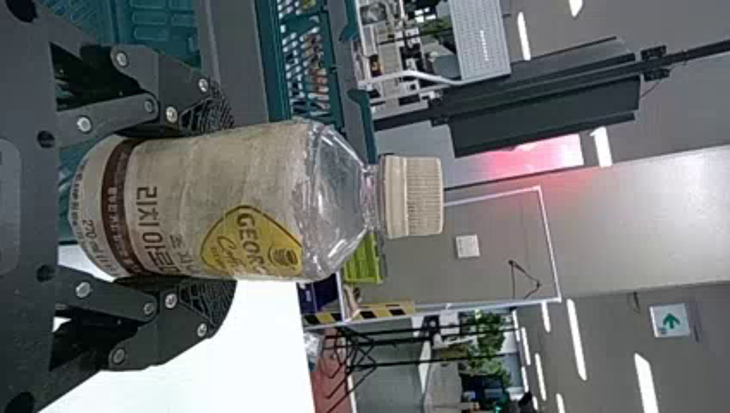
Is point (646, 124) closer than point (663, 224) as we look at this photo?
No

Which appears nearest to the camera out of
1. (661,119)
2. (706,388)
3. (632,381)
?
(706,388)

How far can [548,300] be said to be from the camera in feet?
6.362

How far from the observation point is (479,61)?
1526 mm

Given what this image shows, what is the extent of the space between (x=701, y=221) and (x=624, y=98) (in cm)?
99.1

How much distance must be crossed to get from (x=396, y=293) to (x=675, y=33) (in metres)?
2.546

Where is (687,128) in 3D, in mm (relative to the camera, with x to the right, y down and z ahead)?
(2085, -505, 2435)

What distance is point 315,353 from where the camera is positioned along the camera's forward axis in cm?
225.9

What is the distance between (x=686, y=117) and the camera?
2.444 metres

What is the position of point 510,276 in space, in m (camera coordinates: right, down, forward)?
(0.750, 0.383, 2.001)

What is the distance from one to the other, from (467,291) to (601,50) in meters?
1.305

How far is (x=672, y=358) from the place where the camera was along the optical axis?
2.632 metres

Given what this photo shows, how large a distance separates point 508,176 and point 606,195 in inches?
19.96

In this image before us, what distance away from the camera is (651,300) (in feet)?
9.278

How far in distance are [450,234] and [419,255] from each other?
0.212 meters

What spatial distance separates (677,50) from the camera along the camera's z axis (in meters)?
2.499

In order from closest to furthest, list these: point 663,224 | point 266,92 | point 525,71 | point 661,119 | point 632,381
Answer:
point 266,92 < point 525,71 < point 663,224 < point 661,119 < point 632,381

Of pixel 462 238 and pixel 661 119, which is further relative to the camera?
pixel 661 119

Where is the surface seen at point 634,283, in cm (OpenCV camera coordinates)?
(137.2, 40.7, 192.7)

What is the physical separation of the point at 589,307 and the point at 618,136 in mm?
1642

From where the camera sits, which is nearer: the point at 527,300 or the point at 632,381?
the point at 527,300

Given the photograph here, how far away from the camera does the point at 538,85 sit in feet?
4.573

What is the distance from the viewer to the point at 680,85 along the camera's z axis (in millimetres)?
2483
